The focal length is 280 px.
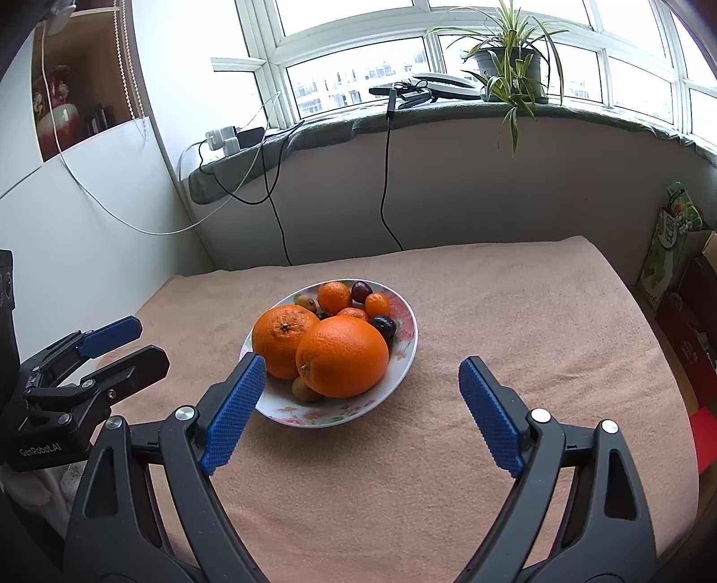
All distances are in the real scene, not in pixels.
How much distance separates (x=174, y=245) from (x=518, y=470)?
71.4cm

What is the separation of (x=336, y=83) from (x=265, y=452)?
1.326m

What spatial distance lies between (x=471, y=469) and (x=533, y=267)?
25.6 centimetres

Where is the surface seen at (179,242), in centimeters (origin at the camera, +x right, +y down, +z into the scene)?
(-44.2, -10.0, 56.7)

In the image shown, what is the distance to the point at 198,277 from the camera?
0.496 m

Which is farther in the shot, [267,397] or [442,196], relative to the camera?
[442,196]

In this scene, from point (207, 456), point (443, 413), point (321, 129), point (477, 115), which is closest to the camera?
point (207, 456)

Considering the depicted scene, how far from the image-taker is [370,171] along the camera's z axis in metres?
0.457

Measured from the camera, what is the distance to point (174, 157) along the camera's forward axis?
0.518m

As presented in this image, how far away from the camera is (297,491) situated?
0.532 feet

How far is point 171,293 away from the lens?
0.473m

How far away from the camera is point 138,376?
9.8 centimetres

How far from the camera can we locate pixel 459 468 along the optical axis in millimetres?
154

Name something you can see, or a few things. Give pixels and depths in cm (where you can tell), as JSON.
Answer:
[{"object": "flowered white plate", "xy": [314, 419], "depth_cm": 19.1}, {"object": "peach cloth", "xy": [516, 314], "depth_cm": 25.3}, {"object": "green bag", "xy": [672, 242]}, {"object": "potted plant", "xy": [511, 67], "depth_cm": 24.9}]

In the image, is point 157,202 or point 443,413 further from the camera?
point 157,202

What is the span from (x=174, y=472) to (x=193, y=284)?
1.717 feet

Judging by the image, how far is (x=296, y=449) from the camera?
194mm

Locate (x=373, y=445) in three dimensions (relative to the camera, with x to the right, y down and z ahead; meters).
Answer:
(0.010, 0.125, 0.185)
